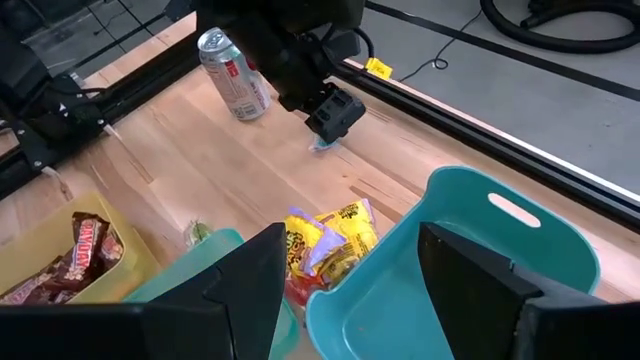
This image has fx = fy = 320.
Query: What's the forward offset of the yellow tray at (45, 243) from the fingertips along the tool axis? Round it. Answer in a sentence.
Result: In the pointing direction, the distance still to close between the jaws and the yellow tray at (45, 243) is 23 centimeters.
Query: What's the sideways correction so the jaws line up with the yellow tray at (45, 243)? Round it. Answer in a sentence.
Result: The left-right offset of the yellow tray at (45, 243) with respect to the end effector is 34 centimeters left.
